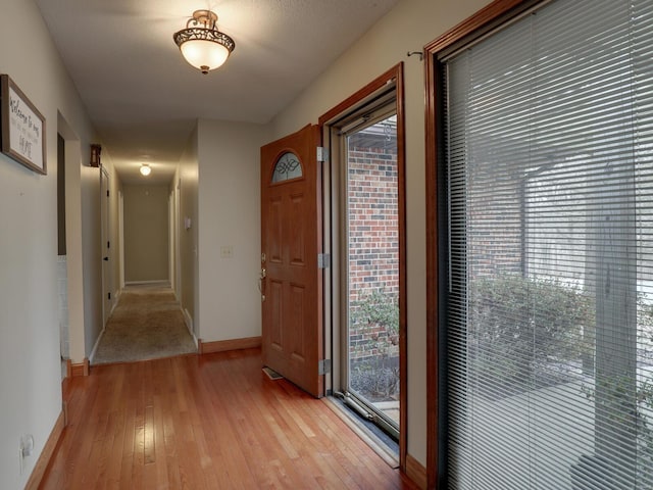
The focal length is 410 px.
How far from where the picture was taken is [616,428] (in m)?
1.18

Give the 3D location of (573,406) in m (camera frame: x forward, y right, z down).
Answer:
(1.30, 0.79, 0.52)

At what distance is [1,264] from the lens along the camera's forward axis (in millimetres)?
1587

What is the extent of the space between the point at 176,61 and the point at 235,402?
245cm

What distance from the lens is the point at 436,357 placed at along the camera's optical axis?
1.86 metres

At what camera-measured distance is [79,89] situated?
3311mm

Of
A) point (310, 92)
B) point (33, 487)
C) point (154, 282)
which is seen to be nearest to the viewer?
point (33, 487)

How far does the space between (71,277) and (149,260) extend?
6772 mm

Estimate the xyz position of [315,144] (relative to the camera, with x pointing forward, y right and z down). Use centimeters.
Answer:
(299, -8, -74)

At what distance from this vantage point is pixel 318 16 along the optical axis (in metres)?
2.26

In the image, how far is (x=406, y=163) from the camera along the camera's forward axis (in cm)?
207

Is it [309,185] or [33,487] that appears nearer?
[33,487]

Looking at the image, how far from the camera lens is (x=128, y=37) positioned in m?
2.44

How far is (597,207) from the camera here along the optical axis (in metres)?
1.23

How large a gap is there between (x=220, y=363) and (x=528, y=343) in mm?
3084

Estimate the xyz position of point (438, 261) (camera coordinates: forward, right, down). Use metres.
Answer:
(1.85, 0.51, 0.08)

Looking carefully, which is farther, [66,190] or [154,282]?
[154,282]

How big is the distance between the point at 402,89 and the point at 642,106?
114 cm

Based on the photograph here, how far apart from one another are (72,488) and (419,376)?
1764 mm

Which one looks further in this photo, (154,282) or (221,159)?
(154,282)

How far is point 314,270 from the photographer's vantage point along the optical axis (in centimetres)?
299

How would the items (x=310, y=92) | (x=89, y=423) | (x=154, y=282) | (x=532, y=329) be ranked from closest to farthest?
(x=532, y=329) → (x=89, y=423) → (x=310, y=92) → (x=154, y=282)

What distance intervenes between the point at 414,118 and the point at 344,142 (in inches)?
43.6
